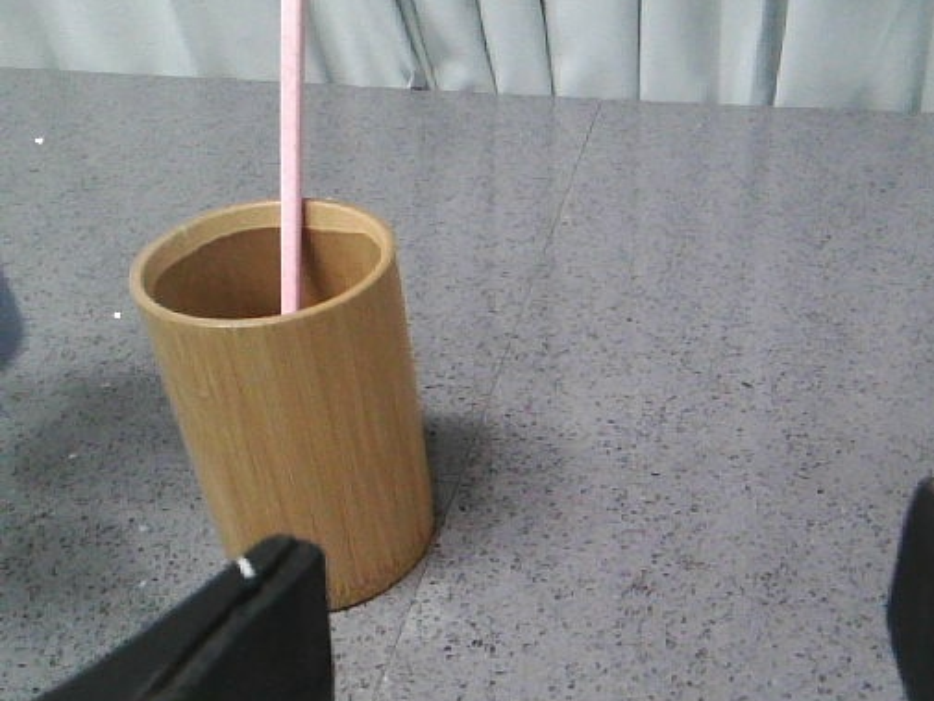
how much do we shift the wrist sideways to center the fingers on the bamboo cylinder Around 9.5 centimetres left.
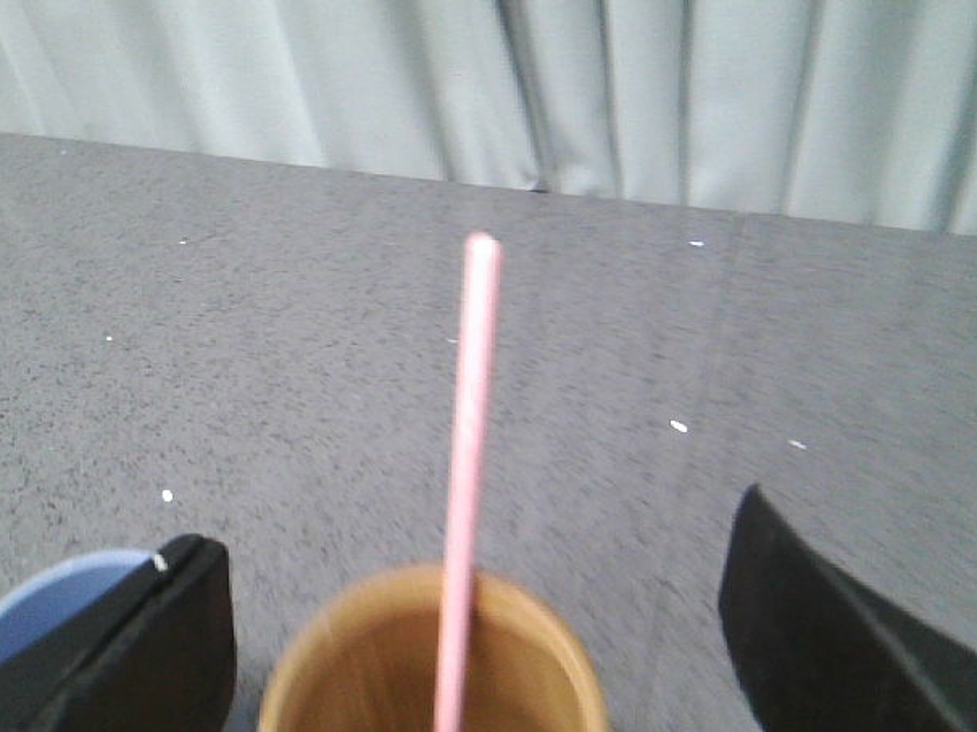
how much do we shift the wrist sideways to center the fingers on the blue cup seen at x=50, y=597 Around 13.6 centimetres left.
